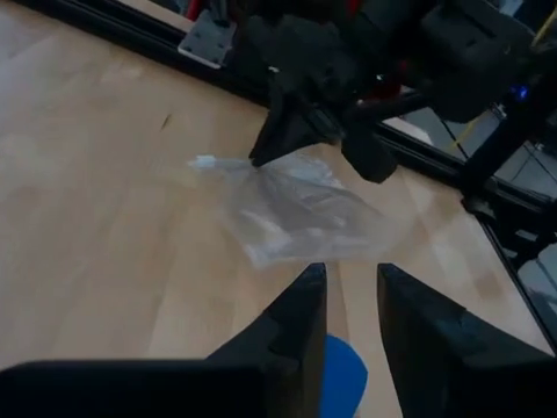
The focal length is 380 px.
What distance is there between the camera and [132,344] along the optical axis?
0.206 metres

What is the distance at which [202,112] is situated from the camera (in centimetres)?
40.2

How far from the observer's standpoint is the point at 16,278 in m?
0.208

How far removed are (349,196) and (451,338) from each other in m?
0.353

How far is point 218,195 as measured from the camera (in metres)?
0.320

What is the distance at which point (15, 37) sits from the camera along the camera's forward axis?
35.9cm

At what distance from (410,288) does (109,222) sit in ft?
0.734

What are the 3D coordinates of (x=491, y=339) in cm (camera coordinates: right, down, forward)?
(3.5, 2.1, 5.8)

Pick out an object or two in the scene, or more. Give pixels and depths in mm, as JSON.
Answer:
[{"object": "bandage", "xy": [341, 370], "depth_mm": 214}]

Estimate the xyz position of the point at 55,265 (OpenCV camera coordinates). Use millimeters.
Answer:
(-124, 32, 221)

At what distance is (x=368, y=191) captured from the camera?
1.420ft

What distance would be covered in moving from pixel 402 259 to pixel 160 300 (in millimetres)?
232

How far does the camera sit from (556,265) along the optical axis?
2323 mm

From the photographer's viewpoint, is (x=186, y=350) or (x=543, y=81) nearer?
(x=186, y=350)

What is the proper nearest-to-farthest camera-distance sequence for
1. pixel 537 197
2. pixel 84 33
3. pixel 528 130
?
pixel 84 33 < pixel 528 130 < pixel 537 197

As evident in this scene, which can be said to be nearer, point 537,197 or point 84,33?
point 84,33

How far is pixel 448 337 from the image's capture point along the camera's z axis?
0.060 m

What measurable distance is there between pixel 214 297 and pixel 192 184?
10.8cm
